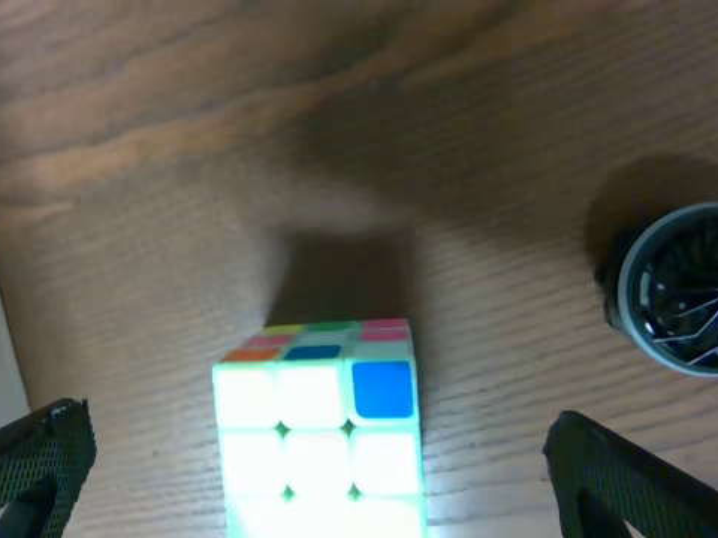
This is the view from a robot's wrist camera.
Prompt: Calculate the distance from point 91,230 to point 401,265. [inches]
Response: 5.0 inches

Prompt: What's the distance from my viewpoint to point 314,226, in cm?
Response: 18.3 centimetres

